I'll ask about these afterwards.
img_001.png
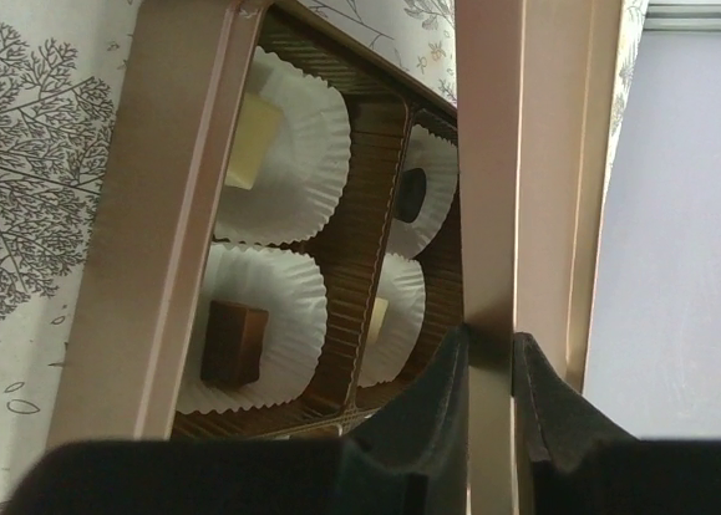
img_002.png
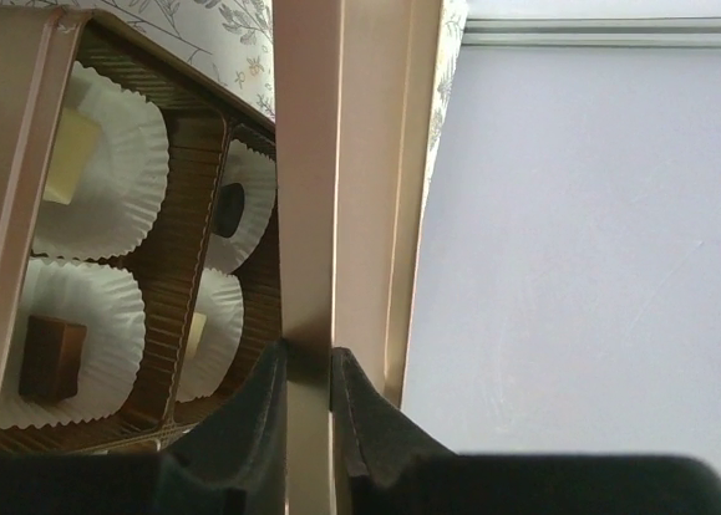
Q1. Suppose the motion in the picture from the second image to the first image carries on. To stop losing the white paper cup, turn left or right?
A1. right

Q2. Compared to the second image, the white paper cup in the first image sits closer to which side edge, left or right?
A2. right

